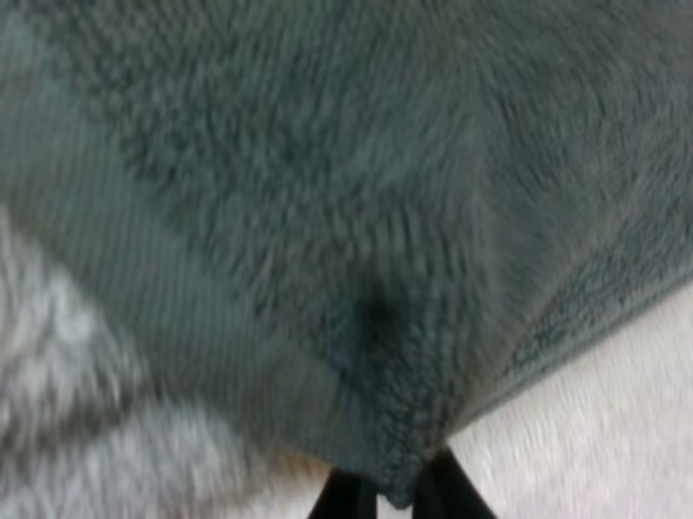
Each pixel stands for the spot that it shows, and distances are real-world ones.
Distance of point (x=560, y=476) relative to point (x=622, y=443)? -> About 3.1 cm.
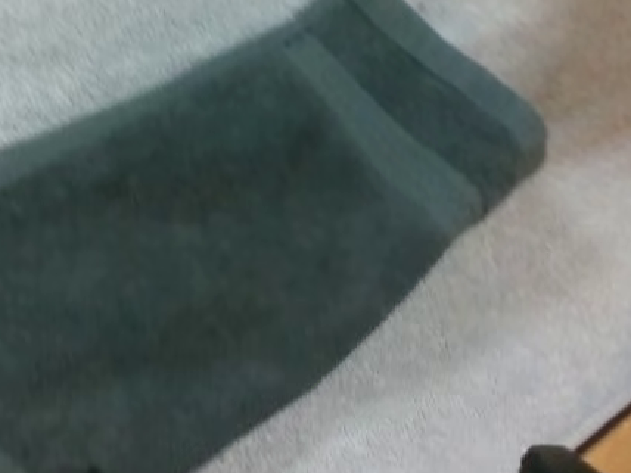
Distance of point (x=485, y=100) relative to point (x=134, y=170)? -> About 19.6 cm.
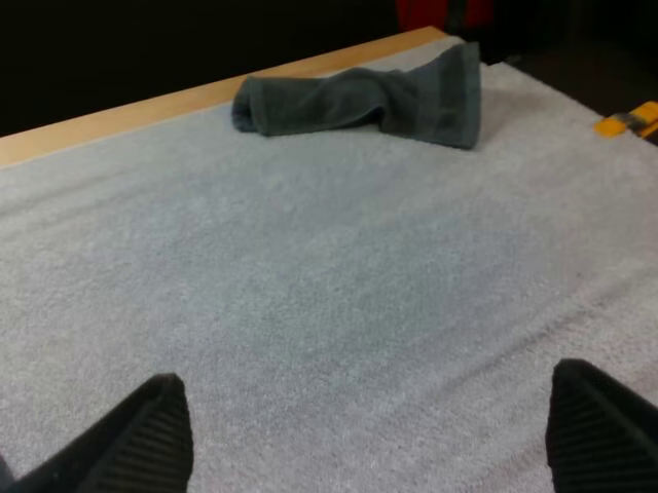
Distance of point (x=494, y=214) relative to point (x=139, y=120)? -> About 38.8 cm.
